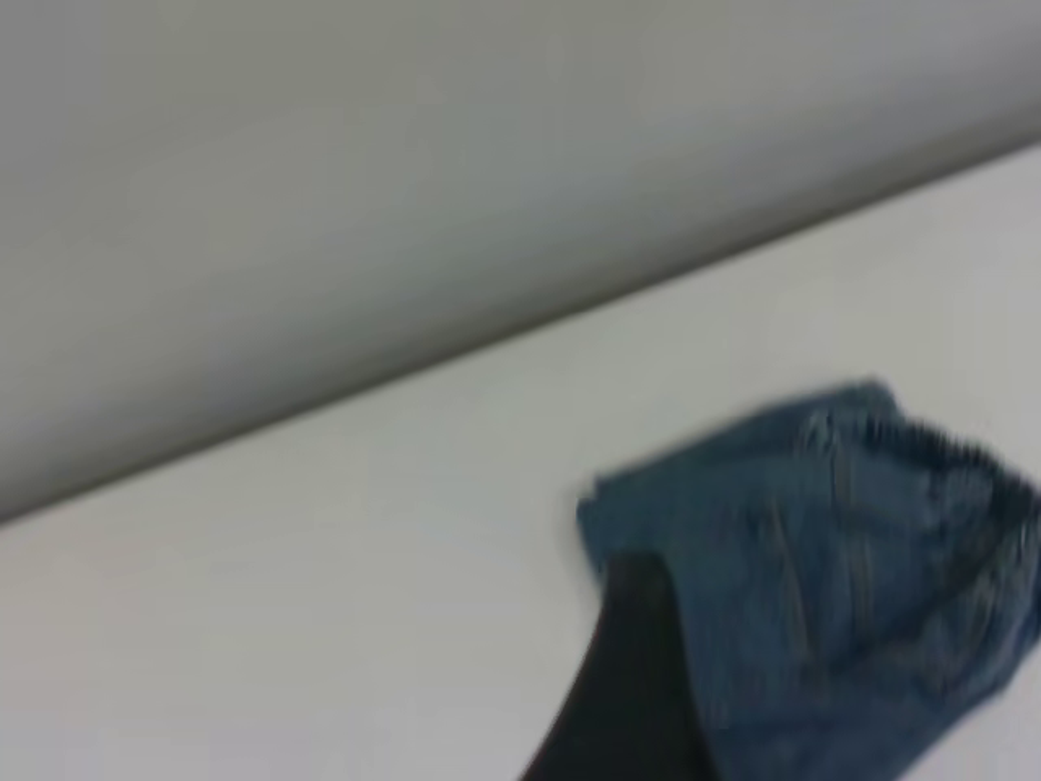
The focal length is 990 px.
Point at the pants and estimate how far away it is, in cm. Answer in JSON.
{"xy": [814, 570], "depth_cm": 59.8}
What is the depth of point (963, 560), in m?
0.587
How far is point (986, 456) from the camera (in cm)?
62.4
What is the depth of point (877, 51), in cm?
75.2
